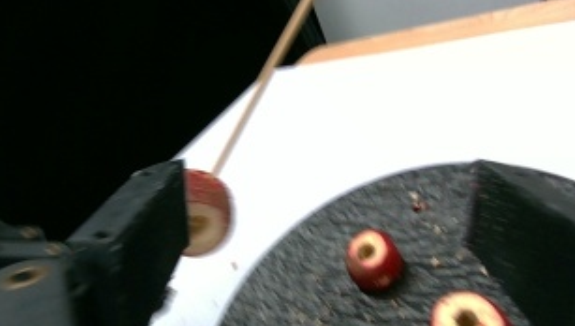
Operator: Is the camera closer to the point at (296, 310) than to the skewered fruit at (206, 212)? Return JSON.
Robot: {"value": false}
